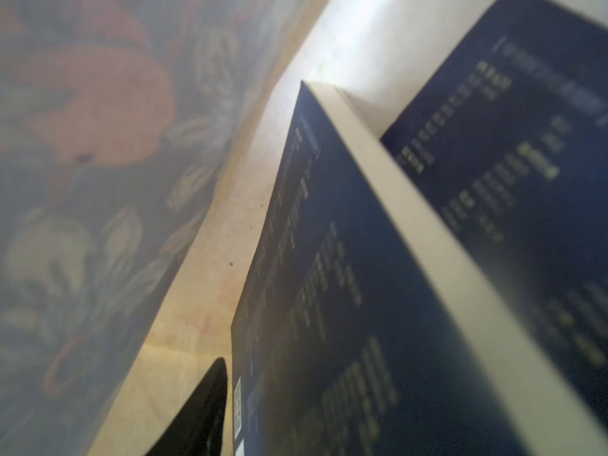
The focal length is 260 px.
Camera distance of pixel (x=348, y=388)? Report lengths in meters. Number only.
0.079
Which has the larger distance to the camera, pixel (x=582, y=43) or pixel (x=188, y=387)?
pixel (x=188, y=387)
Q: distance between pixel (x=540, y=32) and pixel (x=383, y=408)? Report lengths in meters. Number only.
0.103
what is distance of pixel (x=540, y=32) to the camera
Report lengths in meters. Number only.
0.072
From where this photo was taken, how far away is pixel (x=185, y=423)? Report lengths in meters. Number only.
0.063
